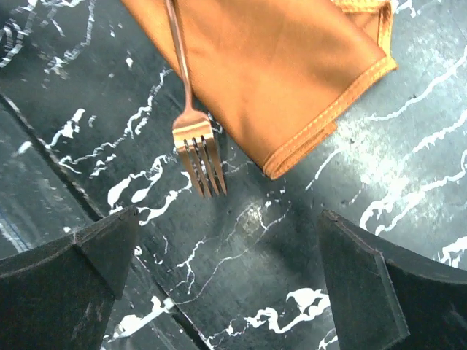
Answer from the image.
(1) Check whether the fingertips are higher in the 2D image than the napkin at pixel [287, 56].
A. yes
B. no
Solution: B
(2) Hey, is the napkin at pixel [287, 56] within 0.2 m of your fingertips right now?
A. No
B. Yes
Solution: B
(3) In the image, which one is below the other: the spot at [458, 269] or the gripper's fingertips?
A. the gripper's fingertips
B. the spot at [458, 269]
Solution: B
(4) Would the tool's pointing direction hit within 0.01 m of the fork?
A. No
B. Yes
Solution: A
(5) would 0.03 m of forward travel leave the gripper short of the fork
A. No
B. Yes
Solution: B
